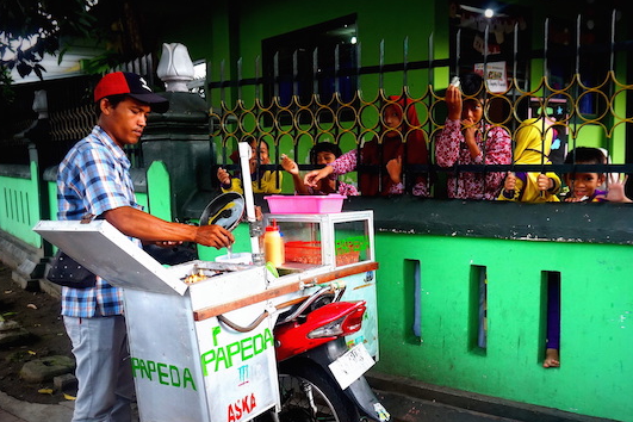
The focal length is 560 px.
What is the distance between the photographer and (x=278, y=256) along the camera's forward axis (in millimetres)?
3411

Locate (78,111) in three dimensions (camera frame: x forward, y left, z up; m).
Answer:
(7.66, 3.09, 1.29)

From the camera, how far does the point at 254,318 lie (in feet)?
8.79

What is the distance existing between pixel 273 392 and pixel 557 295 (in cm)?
192

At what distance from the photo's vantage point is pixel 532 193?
3.89 meters

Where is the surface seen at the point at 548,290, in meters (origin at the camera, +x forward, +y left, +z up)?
(3.49, -1.48, -0.50)

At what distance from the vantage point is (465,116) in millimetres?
3958

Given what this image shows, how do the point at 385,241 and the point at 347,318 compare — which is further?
the point at 385,241

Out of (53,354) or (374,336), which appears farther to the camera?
(53,354)

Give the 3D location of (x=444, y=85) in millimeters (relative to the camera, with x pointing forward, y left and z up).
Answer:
(6905, -1571, 1541)

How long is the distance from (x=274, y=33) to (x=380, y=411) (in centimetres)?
762

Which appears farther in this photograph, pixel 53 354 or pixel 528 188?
pixel 53 354

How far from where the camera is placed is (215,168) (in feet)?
17.3

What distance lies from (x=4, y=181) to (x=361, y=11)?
7453 mm

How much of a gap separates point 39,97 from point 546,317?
8.04 metres

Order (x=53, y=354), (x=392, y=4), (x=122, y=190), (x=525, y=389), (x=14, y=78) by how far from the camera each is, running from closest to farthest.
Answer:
(x=122, y=190) < (x=525, y=389) < (x=53, y=354) < (x=392, y=4) < (x=14, y=78)

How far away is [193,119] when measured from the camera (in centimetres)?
510

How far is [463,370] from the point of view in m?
3.66

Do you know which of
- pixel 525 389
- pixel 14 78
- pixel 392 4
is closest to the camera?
pixel 525 389

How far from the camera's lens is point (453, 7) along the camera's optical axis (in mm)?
7022

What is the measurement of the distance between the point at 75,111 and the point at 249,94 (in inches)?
116

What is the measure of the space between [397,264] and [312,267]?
0.89 meters

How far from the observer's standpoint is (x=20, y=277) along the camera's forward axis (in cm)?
879
